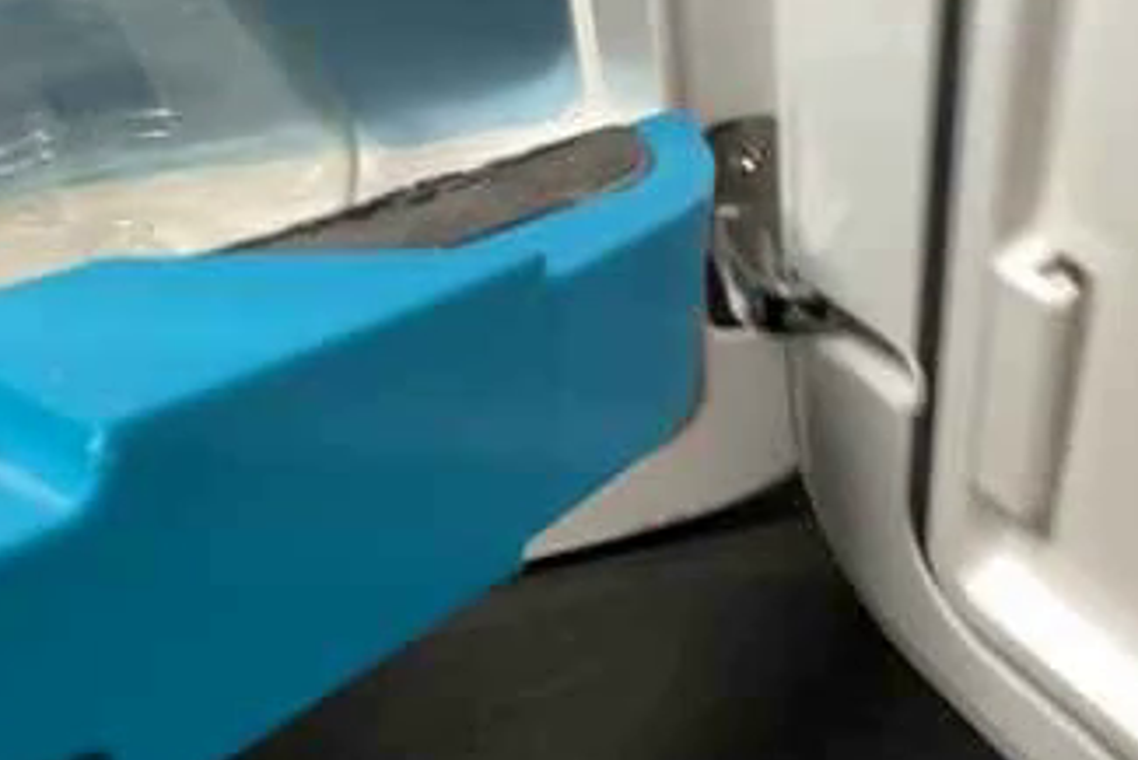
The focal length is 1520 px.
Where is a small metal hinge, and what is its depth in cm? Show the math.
Location: (758, 292)
Edges: (709, 130), (784, 334)
Apparent span = √((784 - 709)² + (334 - 130)²) = 217 px
Actual span ≈ 2.8 cm
Distance = focal length × actual span / apparent span = 1520 × 2.8 / 217 = 19.6 cm
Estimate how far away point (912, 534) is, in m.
0.194
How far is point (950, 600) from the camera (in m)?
0.194
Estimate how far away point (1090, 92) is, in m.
0.144
